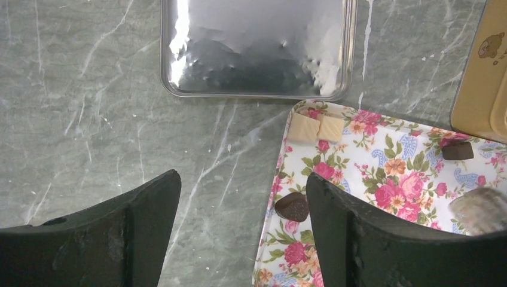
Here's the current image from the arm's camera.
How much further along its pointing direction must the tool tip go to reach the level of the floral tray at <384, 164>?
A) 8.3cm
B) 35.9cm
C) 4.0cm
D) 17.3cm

A) 8.3cm

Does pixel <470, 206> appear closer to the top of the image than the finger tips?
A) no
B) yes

A) no

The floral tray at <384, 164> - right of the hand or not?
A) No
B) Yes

B) Yes

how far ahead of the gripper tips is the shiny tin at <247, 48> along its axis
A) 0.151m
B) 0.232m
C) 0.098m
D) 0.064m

A) 0.151m

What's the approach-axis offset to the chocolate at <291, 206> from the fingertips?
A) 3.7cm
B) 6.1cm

A) 3.7cm

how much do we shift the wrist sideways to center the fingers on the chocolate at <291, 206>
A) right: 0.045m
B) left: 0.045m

A) right: 0.045m

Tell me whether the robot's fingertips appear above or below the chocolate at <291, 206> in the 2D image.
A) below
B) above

B) above

